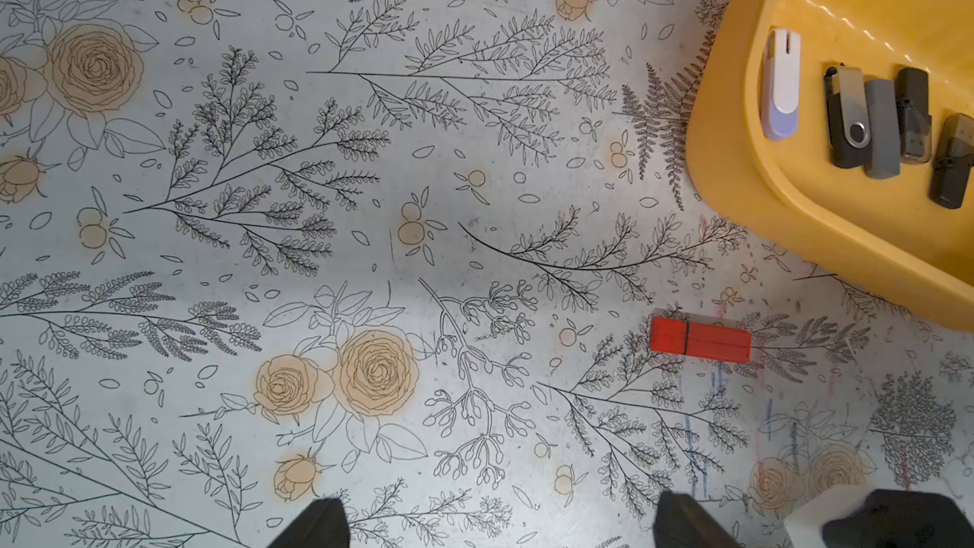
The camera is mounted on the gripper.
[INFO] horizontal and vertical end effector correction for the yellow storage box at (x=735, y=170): 4.3 inches to the right and 1.5 inches up
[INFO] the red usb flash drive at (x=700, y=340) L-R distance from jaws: 4.3 inches to the right
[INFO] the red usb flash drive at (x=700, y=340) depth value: 8.9 inches
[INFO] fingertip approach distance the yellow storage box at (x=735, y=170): 5.1 inches
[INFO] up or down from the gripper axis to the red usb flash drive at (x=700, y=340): down
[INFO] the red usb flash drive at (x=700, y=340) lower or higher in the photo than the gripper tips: higher
